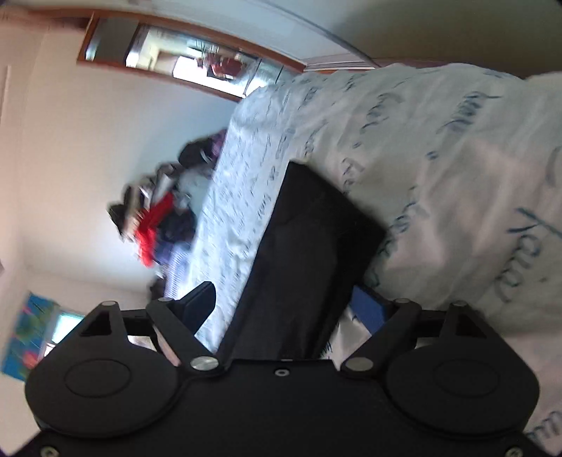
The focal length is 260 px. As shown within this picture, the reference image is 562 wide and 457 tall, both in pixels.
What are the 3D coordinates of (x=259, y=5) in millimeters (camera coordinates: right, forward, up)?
(-86, 656, 781)

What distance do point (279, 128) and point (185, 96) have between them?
2.440m

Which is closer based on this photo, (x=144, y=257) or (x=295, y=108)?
(x=295, y=108)

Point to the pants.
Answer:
(302, 253)

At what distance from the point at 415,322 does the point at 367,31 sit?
2.525ft

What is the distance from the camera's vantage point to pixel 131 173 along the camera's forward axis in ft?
7.751

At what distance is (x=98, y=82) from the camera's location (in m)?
1.800

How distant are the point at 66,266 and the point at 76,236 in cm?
53.6

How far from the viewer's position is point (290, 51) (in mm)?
1159

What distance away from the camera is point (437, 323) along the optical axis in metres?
0.078

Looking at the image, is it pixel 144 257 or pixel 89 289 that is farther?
pixel 89 289

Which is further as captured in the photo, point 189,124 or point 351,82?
point 189,124

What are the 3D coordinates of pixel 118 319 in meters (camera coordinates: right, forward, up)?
(-0.056, 0.071, -0.030)

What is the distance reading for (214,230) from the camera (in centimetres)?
59.6

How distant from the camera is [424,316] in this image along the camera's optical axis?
0.274 feet

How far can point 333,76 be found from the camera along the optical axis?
233 millimetres

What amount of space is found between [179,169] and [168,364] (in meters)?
2.605

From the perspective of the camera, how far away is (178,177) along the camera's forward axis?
2295 mm
